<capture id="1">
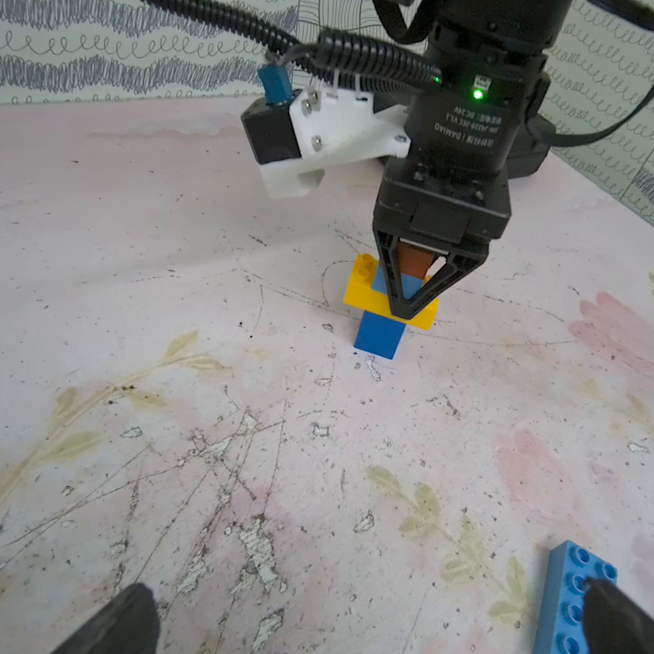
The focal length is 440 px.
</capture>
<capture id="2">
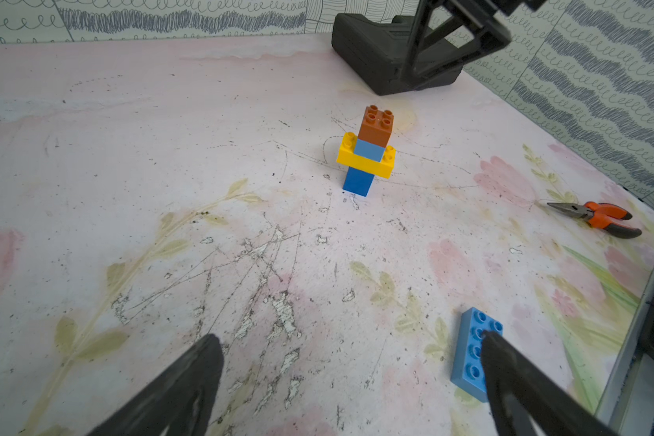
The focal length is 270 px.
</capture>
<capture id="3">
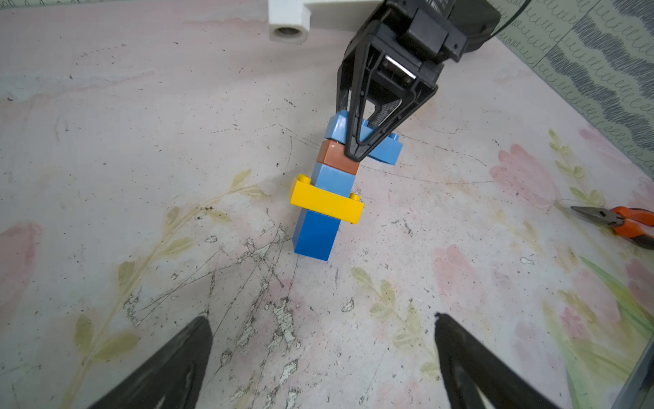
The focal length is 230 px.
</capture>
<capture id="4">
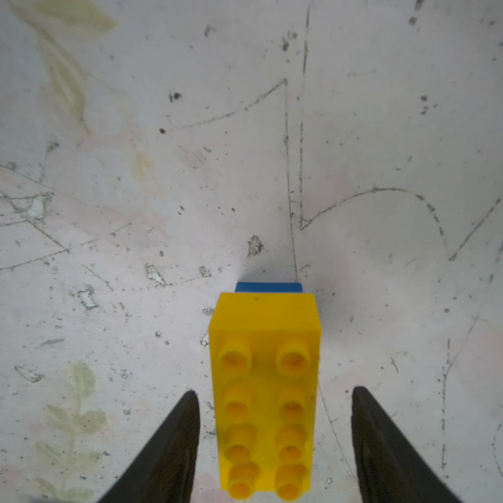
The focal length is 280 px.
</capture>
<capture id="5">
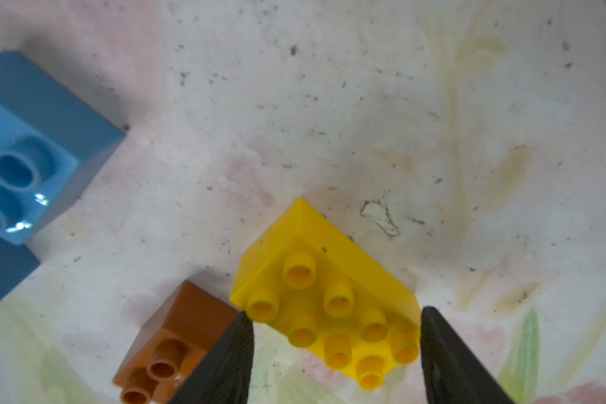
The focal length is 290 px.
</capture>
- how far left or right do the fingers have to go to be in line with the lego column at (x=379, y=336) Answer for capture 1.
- Right by 8 millimeters.
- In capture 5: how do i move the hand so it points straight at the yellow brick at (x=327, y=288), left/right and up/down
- Left by 2 millimeters, up by 16 millimeters.
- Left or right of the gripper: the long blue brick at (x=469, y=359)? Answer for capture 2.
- Right.
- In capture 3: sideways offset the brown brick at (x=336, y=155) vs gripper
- Right by 11 millimeters.
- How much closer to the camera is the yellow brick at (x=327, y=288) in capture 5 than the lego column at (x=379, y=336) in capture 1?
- 236 millimeters.
